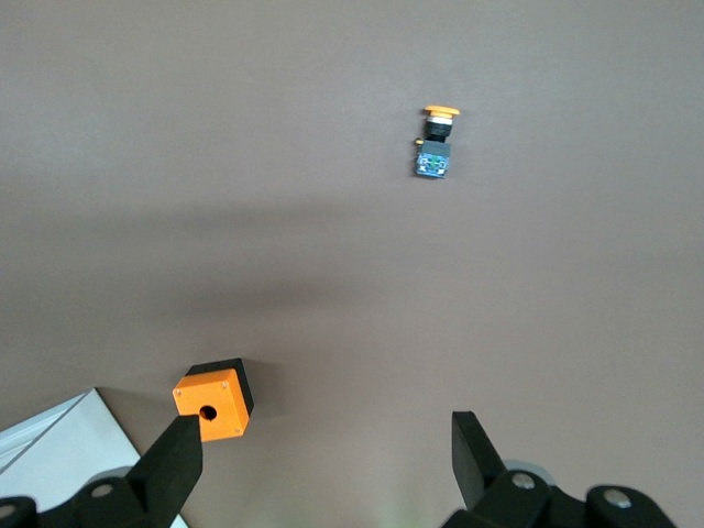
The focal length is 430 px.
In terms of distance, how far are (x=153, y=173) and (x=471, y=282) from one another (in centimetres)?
41.4

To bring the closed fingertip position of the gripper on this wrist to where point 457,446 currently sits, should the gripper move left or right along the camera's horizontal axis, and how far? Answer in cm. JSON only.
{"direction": "right", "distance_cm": 4.4}

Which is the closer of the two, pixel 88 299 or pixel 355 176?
pixel 355 176

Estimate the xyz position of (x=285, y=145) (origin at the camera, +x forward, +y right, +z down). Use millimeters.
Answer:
(500, -82, -141)

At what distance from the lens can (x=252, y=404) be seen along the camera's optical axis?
0.582m

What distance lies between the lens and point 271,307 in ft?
1.813

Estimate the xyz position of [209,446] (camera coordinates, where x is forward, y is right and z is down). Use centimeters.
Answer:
(60.8, -20.9, 25.9)

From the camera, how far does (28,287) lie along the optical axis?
549 millimetres

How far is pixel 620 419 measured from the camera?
23.18 inches

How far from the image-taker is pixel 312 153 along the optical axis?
503 mm

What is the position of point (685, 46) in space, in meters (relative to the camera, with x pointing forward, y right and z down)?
(0.467, 0.366, -0.242)

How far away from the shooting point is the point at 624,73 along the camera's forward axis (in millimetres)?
475

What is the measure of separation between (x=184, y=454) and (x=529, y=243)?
0.485m

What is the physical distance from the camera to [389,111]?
0.490 meters

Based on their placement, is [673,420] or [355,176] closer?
[355,176]

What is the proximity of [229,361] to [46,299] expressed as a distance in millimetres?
251

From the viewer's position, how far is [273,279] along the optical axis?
543 millimetres

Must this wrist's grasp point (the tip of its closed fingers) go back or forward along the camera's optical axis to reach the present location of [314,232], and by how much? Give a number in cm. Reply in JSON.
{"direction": "forward", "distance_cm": 36.3}

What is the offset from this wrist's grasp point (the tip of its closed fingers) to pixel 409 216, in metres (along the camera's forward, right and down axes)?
(0.357, 0.078, -0.120)

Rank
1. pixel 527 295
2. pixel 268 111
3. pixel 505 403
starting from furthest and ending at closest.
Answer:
pixel 505 403 > pixel 527 295 > pixel 268 111

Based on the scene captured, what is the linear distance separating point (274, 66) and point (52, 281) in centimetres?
39.5

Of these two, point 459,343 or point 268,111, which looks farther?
point 459,343

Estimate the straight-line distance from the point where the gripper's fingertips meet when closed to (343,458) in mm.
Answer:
497

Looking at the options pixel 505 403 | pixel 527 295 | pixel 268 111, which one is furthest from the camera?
pixel 505 403

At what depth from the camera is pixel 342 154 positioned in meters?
0.502

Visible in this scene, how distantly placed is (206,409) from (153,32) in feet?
1.471

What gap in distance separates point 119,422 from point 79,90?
0.440 m
